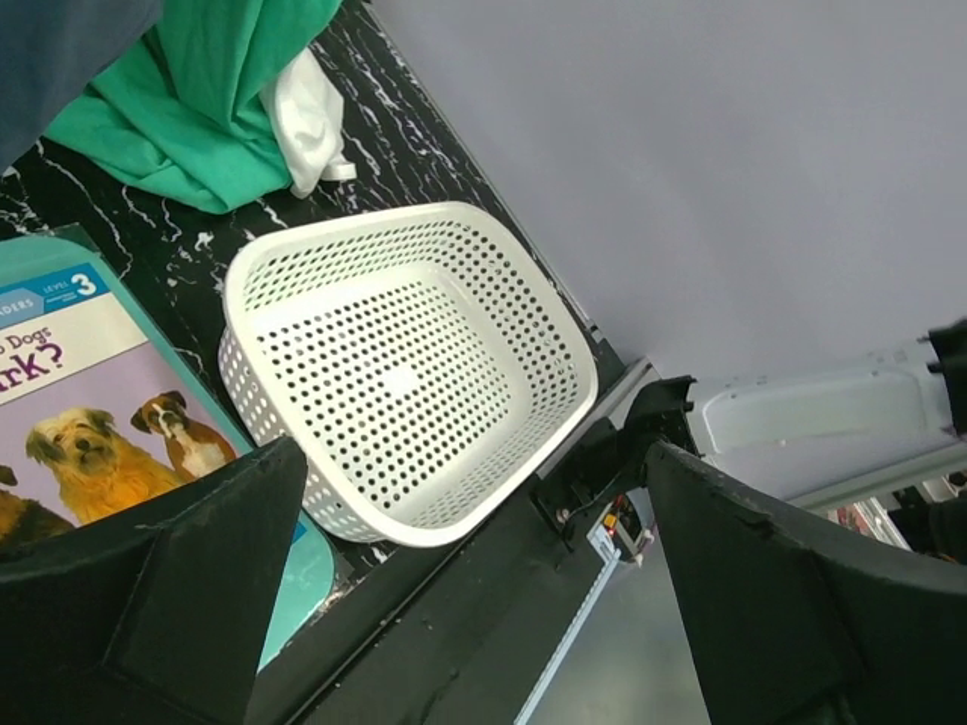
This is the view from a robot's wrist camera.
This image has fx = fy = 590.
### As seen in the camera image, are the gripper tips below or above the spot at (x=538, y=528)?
above

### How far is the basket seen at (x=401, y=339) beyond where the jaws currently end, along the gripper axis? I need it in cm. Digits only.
29.9

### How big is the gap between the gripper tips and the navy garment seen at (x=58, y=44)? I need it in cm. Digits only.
31.2

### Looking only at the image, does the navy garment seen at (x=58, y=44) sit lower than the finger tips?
no

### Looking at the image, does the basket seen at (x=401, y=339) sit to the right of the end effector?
no

